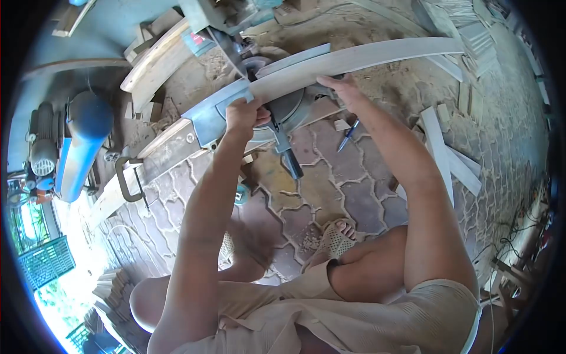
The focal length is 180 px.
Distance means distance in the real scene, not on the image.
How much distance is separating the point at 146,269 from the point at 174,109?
0.972 meters

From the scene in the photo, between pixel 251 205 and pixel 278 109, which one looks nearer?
pixel 278 109

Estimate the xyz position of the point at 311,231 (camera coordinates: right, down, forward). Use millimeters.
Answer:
(96, 201, 608)

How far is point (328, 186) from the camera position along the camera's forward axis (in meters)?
0.580

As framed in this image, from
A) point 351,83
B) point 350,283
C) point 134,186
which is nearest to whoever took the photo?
point 350,283

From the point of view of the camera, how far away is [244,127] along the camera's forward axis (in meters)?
0.374

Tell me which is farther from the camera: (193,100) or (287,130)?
(193,100)

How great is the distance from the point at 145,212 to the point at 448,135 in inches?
55.15

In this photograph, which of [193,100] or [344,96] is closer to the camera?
[344,96]

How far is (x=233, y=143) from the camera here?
357 mm

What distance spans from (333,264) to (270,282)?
0.399 metres

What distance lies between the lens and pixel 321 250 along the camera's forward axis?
22.15 inches

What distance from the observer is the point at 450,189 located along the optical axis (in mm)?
476

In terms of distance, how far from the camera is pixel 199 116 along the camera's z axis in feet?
1.595

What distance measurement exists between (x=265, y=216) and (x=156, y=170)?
1.380 ft

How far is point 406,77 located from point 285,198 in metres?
0.634

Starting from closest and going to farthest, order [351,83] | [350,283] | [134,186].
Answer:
[350,283] < [351,83] < [134,186]

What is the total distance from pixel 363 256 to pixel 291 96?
41.7 centimetres

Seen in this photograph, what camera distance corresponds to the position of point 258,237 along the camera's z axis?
0.627 m

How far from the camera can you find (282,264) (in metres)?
0.635

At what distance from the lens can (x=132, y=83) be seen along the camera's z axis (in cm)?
49.6

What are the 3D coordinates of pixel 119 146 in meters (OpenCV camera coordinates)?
(-0.882, -0.144, 0.664)

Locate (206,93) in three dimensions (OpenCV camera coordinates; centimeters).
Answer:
(-29.5, -30.5, 60.4)
